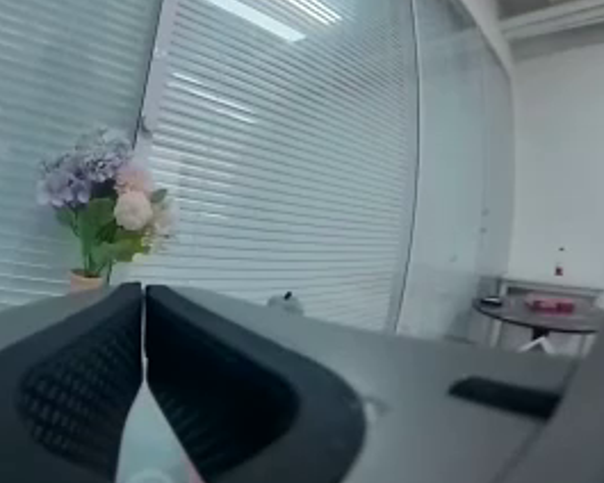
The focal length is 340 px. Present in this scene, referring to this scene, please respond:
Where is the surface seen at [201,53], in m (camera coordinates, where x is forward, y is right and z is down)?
(0.595, -0.177, -0.366)

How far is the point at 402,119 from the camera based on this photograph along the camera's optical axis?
50.63 inches

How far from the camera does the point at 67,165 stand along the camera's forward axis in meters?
0.351

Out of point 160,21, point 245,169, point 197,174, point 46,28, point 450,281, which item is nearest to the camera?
point 46,28

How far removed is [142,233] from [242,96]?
435 millimetres

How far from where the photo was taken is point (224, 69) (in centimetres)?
64.5

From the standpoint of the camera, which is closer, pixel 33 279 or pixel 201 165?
pixel 33 279

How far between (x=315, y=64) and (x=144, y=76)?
517 millimetres

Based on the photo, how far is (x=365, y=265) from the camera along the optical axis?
1.197m

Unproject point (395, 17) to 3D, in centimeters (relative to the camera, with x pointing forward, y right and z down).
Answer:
(122.9, 43.0, -81.4)

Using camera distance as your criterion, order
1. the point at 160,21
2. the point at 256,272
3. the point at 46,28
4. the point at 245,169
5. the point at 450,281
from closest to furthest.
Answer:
1. the point at 46,28
2. the point at 160,21
3. the point at 245,169
4. the point at 256,272
5. the point at 450,281

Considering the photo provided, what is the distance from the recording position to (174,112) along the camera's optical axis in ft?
1.884

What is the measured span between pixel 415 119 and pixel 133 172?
1.262 metres

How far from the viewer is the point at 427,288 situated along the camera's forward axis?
164.6 centimetres

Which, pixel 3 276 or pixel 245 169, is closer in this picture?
pixel 3 276

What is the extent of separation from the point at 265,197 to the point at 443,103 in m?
1.221

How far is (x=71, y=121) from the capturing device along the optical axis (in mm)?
432

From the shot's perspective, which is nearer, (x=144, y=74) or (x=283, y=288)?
(x=144, y=74)

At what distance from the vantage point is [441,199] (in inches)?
64.77

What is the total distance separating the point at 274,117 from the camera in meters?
0.779

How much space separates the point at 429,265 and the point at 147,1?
1502 millimetres

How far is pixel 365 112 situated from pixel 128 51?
79.0cm

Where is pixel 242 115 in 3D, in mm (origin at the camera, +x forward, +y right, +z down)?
(704, -114, -264)
